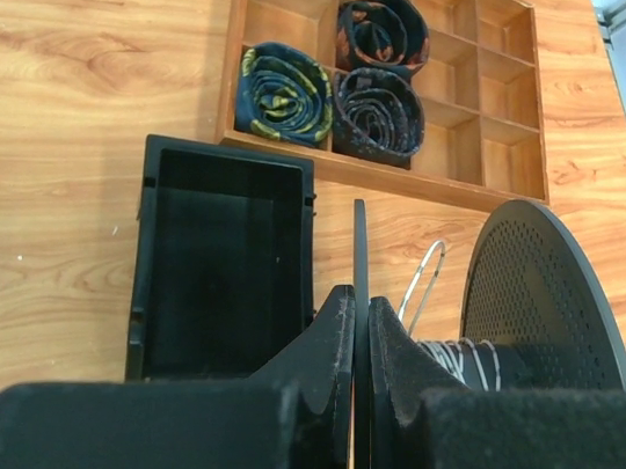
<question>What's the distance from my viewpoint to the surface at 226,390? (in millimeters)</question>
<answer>Looks like 35 millimeters.</answer>
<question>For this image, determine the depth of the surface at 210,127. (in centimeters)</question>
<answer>Estimated at 45.2 centimeters.</answer>
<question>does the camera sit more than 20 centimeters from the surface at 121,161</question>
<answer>yes</answer>
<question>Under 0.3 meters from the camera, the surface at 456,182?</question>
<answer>no</answer>
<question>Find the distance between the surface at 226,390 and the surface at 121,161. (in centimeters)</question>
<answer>~41.6 centimeters</answer>
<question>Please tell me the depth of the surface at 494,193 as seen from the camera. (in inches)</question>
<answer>It's about 19.4 inches away.</answer>
